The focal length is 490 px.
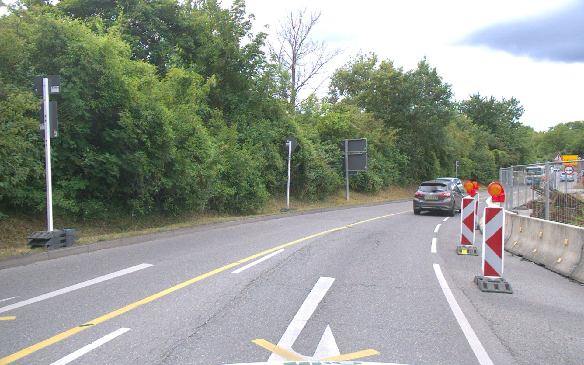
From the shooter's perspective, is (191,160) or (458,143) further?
(458,143)

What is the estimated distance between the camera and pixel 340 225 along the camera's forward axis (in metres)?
16.2

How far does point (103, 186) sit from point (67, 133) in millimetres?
1776

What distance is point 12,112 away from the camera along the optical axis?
8488mm

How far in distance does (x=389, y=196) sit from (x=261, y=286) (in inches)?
1142

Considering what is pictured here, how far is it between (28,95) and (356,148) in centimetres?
2197

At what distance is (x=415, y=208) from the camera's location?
21.9 meters

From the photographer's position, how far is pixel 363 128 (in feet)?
126

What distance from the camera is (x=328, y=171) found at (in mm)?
26753

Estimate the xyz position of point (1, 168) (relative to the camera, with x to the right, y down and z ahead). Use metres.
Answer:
(-5.50, -0.21, 9.17)

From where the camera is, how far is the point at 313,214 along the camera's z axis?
20.6 meters

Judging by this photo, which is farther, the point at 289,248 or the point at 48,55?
the point at 48,55

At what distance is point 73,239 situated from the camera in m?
9.29

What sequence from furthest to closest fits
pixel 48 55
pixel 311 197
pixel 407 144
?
pixel 407 144 > pixel 311 197 > pixel 48 55

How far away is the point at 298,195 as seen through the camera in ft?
84.0

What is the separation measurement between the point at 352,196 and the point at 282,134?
9.24m

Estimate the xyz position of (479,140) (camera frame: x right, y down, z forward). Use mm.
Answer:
(23027, -4692, 61790)

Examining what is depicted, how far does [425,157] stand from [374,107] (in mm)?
6802

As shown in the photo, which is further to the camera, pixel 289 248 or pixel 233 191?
pixel 233 191

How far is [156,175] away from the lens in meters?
13.7

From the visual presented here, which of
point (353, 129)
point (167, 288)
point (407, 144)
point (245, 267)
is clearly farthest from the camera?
point (407, 144)

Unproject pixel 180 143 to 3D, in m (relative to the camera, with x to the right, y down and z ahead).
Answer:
(-3.79, -1.12, 15.94)

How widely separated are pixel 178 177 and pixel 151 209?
160 cm
